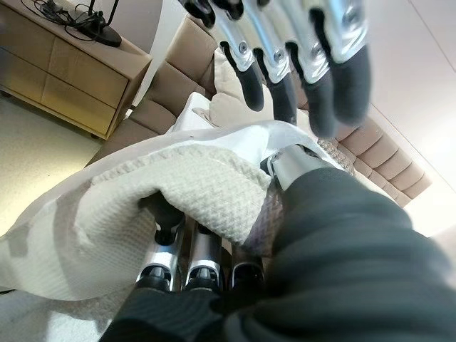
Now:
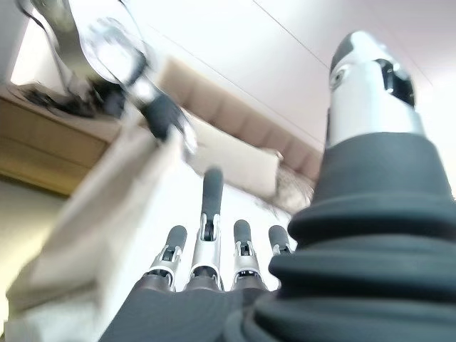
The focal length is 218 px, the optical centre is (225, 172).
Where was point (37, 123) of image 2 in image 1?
[55, 46]
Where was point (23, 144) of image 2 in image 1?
[42, 70]
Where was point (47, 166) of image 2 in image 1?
[68, 99]
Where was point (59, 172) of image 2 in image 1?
[80, 108]
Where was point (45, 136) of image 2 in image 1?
[65, 63]
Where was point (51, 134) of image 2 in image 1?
[70, 61]
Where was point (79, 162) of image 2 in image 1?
[100, 98]
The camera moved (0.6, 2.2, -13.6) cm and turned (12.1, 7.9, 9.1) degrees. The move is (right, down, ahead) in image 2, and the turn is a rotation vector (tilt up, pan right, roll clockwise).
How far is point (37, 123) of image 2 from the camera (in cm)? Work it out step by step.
In image 1: (55, 46)
Lens distortion: small
Corrected for the turn = (55, 46) rotated by (-12.1, -7.9, -9.1) degrees = (3, 120)
Shift in x = 3 - 37 = -34 px
Pixels from centre = 3 - 225 = -222 px
Depth = (focal length * move right - pixels from centre * move ahead) / shift = (218 * 0.6 - (-222) * (-13.6)) / (-34) = (130.8 - 3019.2) / (-34) = -2888.4 / (-34) = 85.0 cm
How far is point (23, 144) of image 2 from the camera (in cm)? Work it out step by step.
In image 1: (42, 70)
Lens distortion: small
Corrected for the turn = (42, 70) rotated by (-12.1, -7.9, -9.1) degrees = (-13, 145)
Shift in x = -13 - 23 = -36 px
Pixels from centre = -13 - 225 = -238 px
Depth = (focal length * move right - pixels from centre * move ahead) / shift = (218 * 0.6 - (-238) * (-13.6)) / (-36) = (130.8 - 3236.8) / (-36) = -3106 / (-36) = 86.3 cm
